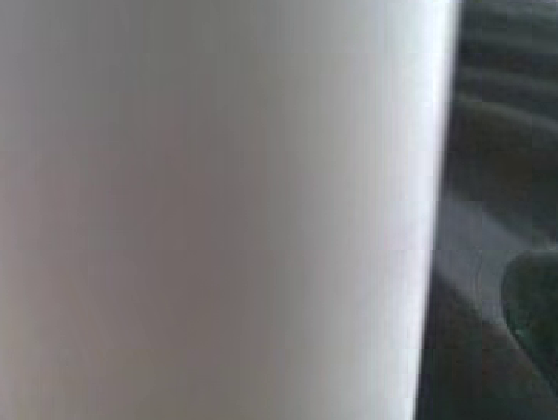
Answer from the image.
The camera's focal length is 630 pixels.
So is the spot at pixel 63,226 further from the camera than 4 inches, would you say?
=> No.
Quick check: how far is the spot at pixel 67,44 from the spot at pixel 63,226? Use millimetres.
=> Approximately 15 millimetres.
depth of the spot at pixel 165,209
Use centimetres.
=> Approximately 5.3 centimetres.
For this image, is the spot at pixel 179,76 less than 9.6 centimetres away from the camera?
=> Yes.
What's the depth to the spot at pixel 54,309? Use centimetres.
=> Approximately 5.5 centimetres.
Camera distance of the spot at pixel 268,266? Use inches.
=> Approximately 2.4 inches.
